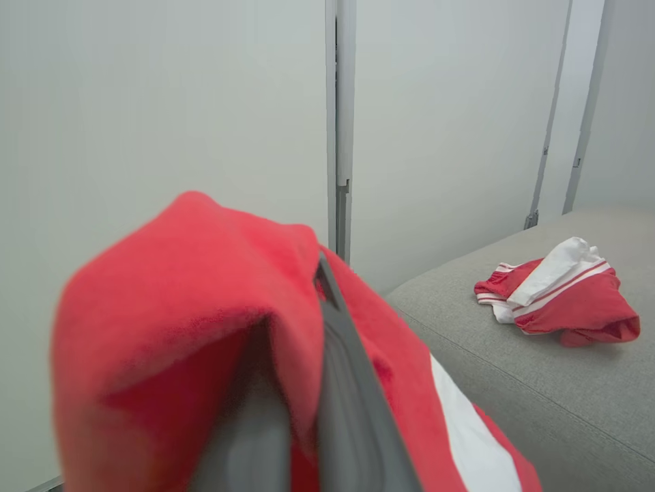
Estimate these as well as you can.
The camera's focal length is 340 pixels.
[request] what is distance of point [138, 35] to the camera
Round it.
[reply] 18 in.
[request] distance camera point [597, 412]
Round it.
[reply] 15 in.
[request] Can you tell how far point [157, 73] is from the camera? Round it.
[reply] 19 in.
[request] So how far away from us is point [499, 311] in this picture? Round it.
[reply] 20 in.
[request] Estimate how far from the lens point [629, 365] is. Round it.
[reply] 17 in.
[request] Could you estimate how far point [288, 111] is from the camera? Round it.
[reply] 26 in.
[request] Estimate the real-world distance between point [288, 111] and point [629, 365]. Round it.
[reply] 26 in.
